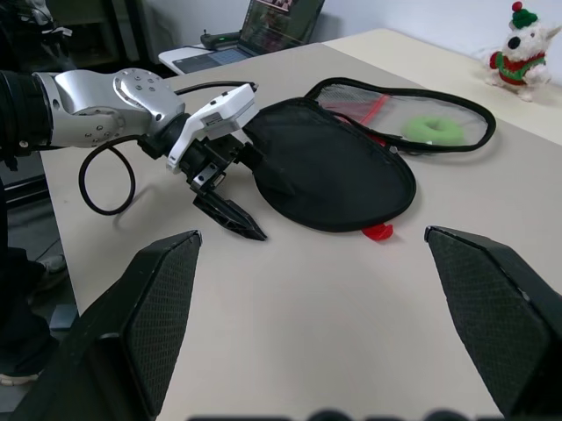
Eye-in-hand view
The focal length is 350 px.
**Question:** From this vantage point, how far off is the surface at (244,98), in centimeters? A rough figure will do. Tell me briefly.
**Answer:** About 30 cm.

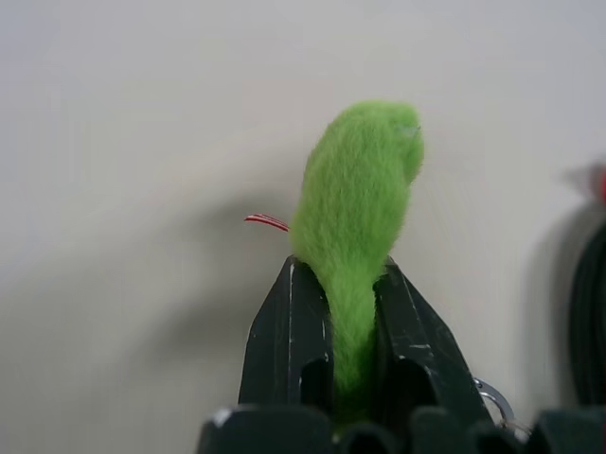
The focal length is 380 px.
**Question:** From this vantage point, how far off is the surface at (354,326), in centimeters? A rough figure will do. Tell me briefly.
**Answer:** About 7 cm.

